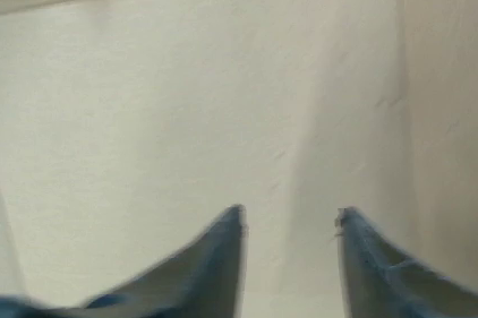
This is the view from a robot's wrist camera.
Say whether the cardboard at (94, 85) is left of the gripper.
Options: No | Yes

Yes

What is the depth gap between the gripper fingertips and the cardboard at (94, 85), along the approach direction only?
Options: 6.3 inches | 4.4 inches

4.4 inches

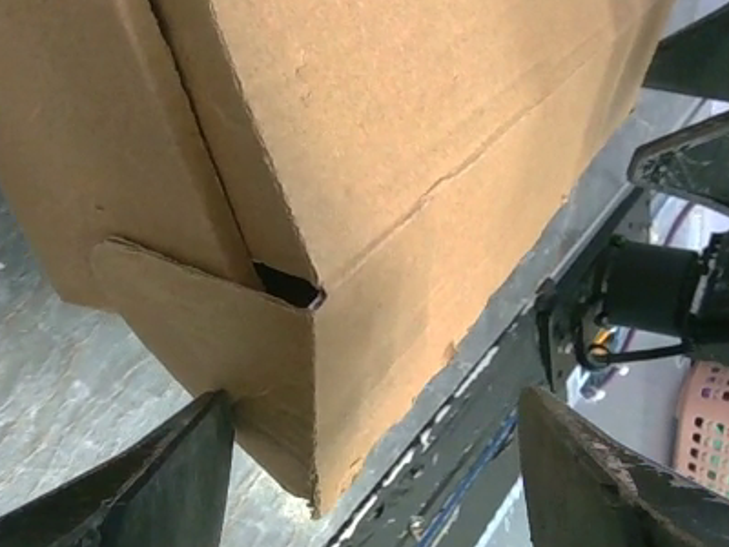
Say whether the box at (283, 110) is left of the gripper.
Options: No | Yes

Yes

